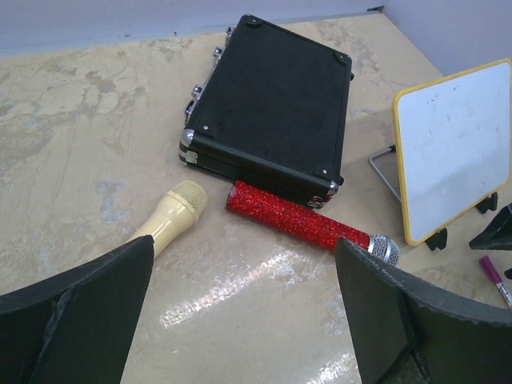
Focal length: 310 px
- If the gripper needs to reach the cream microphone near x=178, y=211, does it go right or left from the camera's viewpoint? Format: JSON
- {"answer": "left"}
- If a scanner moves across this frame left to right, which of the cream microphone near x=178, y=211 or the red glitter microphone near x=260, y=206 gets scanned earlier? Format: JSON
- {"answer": "the cream microphone"}
